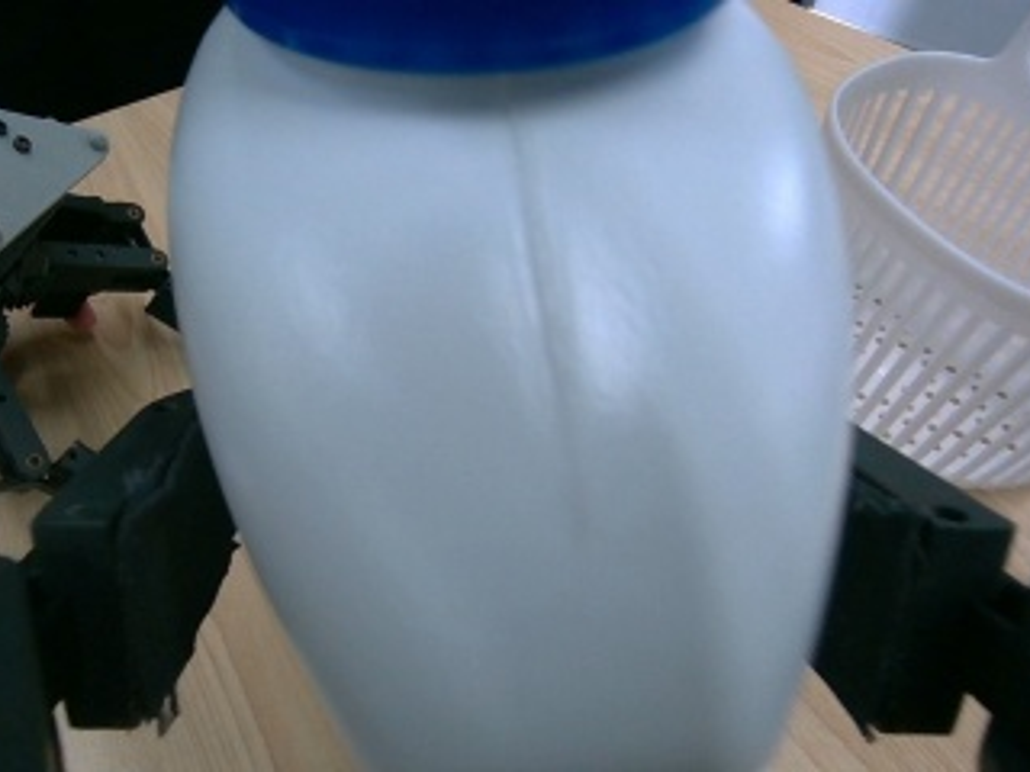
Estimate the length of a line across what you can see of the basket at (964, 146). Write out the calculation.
True span ≈ 15.6 cm
Opposite edges: (954, 56), (998, 488)
Span in pixels = sqrt((998 - 954)^2 + (488 - 56)^2) = 434 px
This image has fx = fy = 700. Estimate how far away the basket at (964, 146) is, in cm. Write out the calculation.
Distance from the camera = focal length * true span / span in pixels = 700 * 15.6 / 434 = 25.2 cm
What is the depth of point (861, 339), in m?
0.22
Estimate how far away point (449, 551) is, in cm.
6.7
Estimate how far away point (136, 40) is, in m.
1.11
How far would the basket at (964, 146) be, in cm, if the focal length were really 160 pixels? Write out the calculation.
Distance from the camera = focal length * true span / span in pixels = 160 * 15.6 / 434 = 5.8 cm
